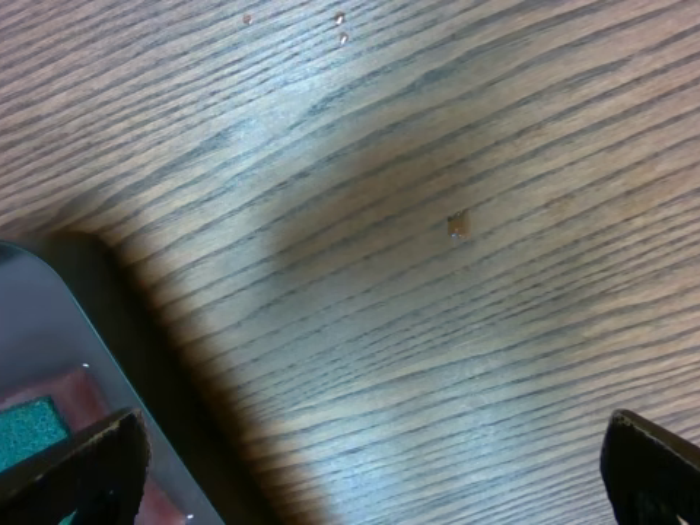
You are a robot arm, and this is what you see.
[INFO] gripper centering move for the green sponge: 14.2 centimeters to the left, 6.5 centimeters down
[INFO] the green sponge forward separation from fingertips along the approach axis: 6.1 centimeters
